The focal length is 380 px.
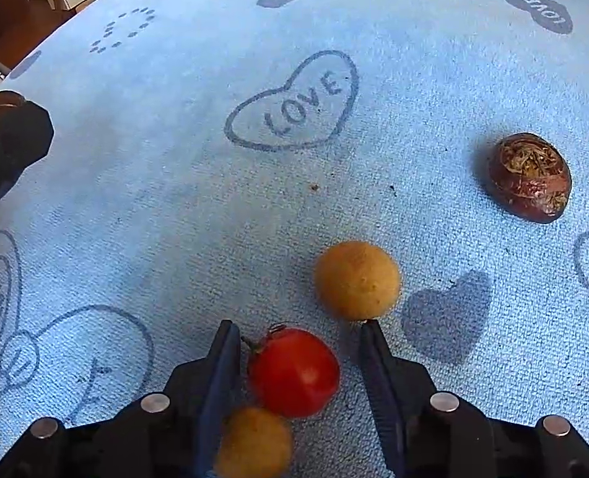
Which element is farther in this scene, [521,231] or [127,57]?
[127,57]

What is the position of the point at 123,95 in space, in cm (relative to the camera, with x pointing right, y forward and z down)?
(-10.8, 21.1, -9.1)

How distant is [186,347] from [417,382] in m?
0.084

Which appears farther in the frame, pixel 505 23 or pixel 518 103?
pixel 505 23

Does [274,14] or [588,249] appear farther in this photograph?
[274,14]

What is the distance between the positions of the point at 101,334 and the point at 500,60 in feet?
0.837

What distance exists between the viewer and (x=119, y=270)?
0.152m

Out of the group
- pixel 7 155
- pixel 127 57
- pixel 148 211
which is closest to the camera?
pixel 7 155

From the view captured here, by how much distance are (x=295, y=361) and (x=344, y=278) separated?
30 millimetres

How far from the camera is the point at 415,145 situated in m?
0.165

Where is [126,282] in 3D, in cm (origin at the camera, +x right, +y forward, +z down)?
(-7.1, 14.9, 1.8)

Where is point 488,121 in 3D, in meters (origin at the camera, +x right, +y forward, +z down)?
(0.097, 0.166, -0.059)

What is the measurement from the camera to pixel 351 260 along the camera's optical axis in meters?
0.119

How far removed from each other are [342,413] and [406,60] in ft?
0.602

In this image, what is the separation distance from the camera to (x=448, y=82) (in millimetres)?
182

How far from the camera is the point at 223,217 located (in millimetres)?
158

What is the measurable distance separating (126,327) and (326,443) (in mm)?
87

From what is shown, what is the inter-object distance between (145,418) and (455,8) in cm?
29.7

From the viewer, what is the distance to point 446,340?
0.121 meters

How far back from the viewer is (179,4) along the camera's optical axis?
0.267 meters

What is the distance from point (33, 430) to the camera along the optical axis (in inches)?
2.43

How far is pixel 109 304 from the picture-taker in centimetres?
14.4

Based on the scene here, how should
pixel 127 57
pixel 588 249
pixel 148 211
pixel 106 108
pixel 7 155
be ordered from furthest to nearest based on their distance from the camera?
1. pixel 127 57
2. pixel 106 108
3. pixel 148 211
4. pixel 588 249
5. pixel 7 155
